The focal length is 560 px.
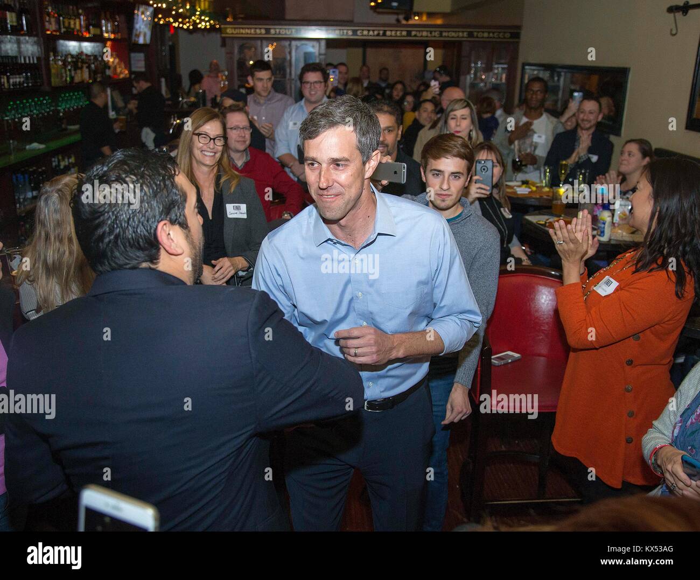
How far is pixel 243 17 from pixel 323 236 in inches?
478

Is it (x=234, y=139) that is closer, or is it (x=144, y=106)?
(x=234, y=139)

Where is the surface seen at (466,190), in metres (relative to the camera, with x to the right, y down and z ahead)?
(0.61, -0.52, 2.94)

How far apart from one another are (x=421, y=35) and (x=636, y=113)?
5952 mm

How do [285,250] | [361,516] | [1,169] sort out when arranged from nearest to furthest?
[285,250] → [361,516] → [1,169]

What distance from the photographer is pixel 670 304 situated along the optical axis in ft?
6.05

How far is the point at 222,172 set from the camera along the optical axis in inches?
109

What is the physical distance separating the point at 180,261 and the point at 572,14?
803 cm

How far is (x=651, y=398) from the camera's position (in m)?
1.97

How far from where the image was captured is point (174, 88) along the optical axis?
40.0ft

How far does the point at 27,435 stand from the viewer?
3.46 ft

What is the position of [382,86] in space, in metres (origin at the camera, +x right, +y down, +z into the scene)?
(0.69, -4.27, 11.88)

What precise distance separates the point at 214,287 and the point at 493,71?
36.0 feet

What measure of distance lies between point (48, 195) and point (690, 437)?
6.98ft

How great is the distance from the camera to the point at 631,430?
6.56ft

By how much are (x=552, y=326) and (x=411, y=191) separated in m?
1.15

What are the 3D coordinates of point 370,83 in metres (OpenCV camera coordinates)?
(0.40, -4.06, 11.10)

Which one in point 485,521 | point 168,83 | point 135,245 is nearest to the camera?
point 485,521

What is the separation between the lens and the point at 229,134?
3357 mm

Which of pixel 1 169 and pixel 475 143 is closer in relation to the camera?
pixel 475 143

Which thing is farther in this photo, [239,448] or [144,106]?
[144,106]

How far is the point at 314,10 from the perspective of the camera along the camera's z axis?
11.8 meters

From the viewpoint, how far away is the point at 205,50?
14.0m
